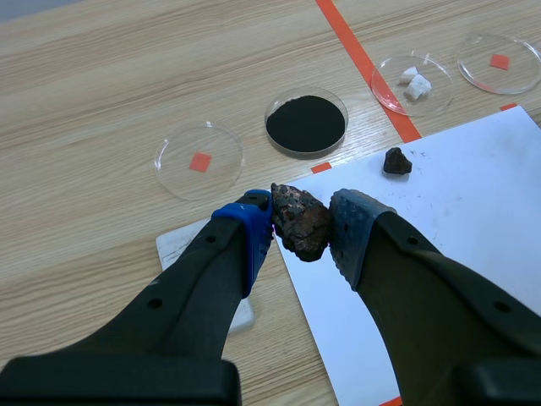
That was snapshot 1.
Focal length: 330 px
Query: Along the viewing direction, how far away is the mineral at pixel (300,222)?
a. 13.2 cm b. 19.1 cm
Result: a
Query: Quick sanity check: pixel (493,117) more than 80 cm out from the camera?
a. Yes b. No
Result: b
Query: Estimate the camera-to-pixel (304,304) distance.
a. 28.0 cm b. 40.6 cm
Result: a
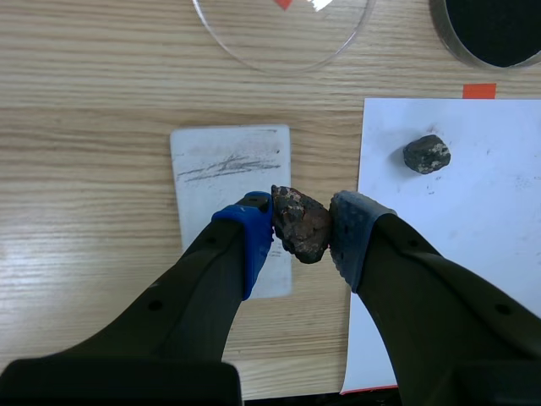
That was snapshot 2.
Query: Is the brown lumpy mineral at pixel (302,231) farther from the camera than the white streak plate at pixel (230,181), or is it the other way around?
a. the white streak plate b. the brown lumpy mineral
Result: a
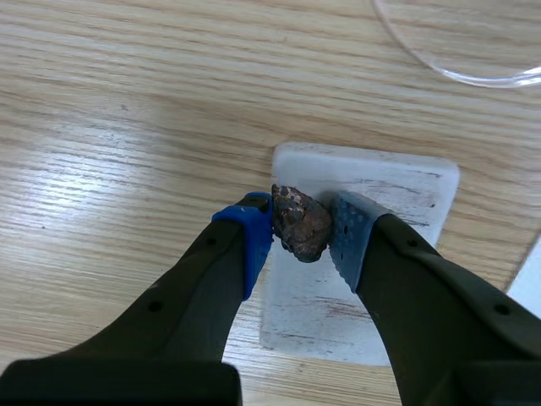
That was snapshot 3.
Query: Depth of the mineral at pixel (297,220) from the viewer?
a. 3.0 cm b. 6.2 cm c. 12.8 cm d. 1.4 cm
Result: c
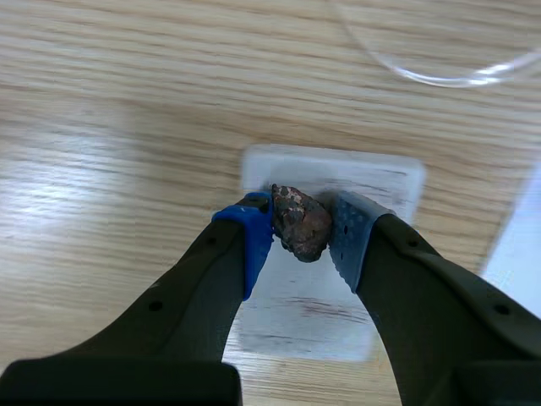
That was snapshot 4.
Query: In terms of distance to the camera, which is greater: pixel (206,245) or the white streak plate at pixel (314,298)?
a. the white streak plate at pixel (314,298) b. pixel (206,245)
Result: a
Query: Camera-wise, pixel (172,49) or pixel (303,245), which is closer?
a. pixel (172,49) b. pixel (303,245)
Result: a
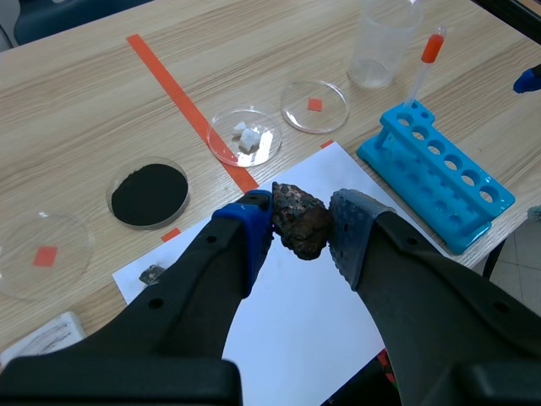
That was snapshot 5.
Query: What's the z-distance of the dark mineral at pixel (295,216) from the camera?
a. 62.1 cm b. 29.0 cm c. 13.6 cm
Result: c
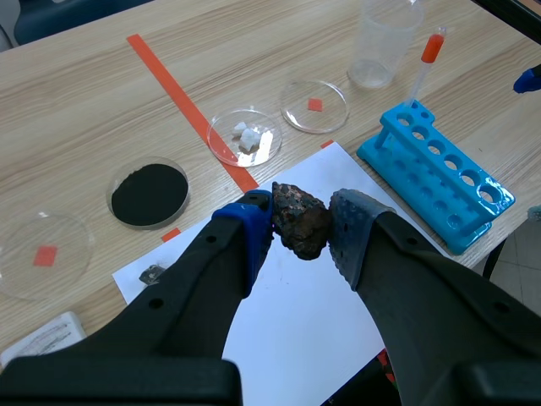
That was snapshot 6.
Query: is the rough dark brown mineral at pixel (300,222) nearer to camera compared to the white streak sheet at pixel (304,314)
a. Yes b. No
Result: a
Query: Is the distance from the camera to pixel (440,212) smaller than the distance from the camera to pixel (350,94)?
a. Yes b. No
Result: a
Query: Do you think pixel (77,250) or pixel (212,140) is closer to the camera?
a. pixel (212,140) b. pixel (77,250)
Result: b
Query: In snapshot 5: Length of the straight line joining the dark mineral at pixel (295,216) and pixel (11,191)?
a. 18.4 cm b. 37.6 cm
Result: b
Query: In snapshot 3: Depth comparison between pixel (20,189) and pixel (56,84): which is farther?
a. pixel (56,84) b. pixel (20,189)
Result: b
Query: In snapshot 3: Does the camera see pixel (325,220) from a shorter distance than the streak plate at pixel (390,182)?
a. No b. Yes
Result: a
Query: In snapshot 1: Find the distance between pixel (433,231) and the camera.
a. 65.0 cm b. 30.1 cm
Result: b
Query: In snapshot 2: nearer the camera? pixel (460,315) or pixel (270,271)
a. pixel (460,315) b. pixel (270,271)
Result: a
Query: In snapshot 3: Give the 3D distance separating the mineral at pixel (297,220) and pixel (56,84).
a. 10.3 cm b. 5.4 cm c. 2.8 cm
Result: a
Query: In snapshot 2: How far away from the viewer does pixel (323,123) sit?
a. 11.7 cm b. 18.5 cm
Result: b
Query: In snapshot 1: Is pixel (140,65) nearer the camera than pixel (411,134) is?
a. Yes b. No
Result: b
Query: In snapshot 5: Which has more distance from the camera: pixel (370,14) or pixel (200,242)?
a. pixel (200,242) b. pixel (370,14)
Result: b
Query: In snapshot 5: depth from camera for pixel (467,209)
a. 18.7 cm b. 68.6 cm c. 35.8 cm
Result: c
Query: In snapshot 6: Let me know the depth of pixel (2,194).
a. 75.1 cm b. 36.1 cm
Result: b
